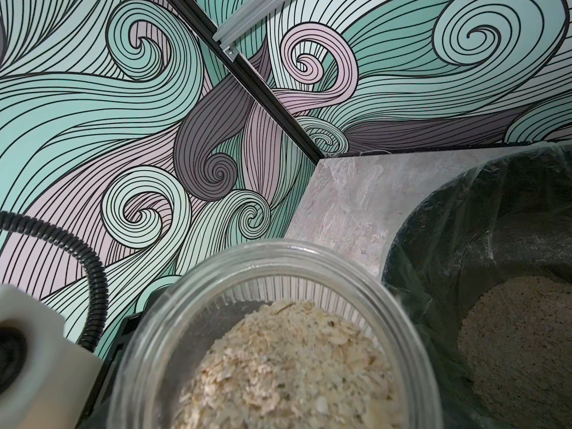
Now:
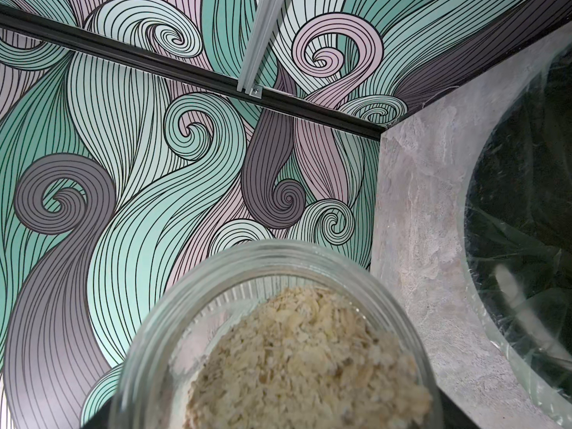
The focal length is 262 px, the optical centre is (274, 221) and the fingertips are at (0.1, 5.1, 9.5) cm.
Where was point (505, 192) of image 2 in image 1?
[420, 242]
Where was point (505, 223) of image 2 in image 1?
[411, 265]
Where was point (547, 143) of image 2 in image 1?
[455, 219]
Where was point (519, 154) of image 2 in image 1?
[439, 219]
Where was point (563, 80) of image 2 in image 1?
[484, 180]
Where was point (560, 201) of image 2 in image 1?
[439, 265]
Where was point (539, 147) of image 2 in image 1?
[450, 220]
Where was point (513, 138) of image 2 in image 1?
[441, 205]
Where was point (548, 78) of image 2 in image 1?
[479, 174]
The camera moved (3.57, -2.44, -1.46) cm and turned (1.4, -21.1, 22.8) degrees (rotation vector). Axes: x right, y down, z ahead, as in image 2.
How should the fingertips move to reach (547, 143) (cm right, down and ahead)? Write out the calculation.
Same point in image 1: (455, 219)
Lens distortion: small
With the camera's turn undone = (455, 219) rotated by (-1.4, 21.1, -22.8) degrees = (630, 100)
Disparity in x = 630 − 547 = 83 px
Pixels from centre = 630 − 274 = 356 px
Depth = (focal length × move right − pixels from centre × move ahead) / disparity = (262 × 3.57 − 356 × (-1.46)) / 83 = (935.34 − (-519.76)) / 83 = 1455.1 / 83 = 17.5 cm
Right of the camera ≈ 18.3 cm
Down from the camera ≈ -4.9 cm
From the fingertips = (right, down, depth) − fingertips = (18.3, -4.9, 17.5) − (0.1, 5.1, 9.5) = (18.2, -10.0, 8.0) cm
Would closing now pinch that exact spot? no
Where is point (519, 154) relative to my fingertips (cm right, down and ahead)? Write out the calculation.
Same point in image 1: (439, 219)
Lens distortion: small
With the camera's turn undone = (439, 219) rotated by (-1.4, 21.1, -22.8) degrees = (600, 113)
Disparity in x = 600 − 519 = 81 px
Pixels from centre = 600 − 274 = 326 px
Depth = (focal length × move right − pixels from centre × move ahead) / disparity = (262 × 3.57 − 326 × (-1.46)) / 81 = (935.34 − (-475.96)) / 81 = 1411.3 / 81 = 17.4 cm
Right of the camera ≈ 16.3 cm
Down from the camera ≈ -4.2 cm
From the fingertips = (right, down, depth) − fingertips = (16.3, -4.2, 17.4) − (0.1, 5.1, 9.5) = (16.2, -9.3, 7.9) cm
Would closing now pinch that exact spot? no
